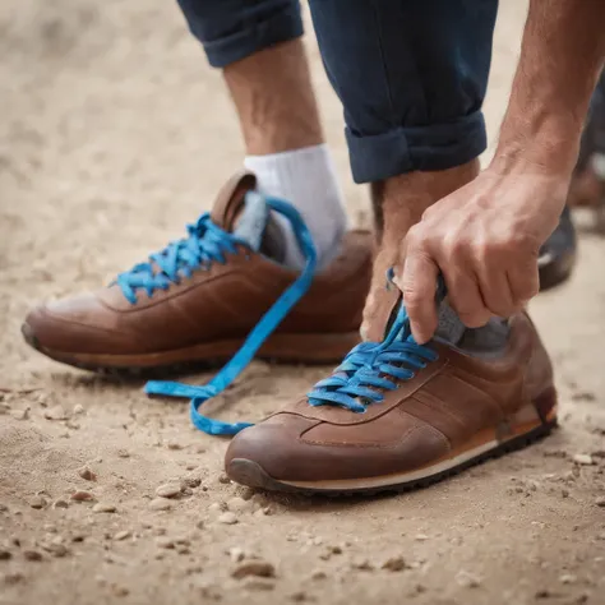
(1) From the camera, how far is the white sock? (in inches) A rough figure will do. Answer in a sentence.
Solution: I'd say 49 in.
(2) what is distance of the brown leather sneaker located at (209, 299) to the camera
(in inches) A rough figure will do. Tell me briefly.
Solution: Roughly 49 in from the viewpoint.
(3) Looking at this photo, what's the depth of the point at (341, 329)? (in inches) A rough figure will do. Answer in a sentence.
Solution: The camera is 50 in from the point at (341, 329).
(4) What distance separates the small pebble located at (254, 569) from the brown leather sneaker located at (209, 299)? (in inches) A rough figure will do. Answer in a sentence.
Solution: I get 14 in.
